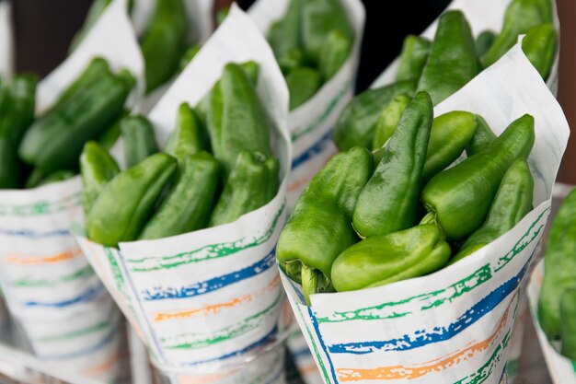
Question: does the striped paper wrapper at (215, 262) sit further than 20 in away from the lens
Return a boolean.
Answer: True

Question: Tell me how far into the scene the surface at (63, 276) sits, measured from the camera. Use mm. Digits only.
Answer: 837

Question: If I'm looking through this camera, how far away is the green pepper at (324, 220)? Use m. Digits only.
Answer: 0.600

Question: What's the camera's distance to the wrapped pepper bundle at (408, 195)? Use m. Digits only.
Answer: 0.594

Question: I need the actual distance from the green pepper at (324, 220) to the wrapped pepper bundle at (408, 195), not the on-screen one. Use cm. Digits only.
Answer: 4.1

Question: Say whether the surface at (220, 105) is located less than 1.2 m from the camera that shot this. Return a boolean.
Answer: True

